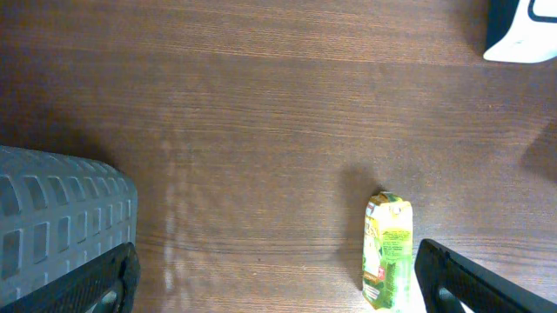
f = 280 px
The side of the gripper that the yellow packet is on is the right.
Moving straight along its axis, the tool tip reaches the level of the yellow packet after 0.185 meters.
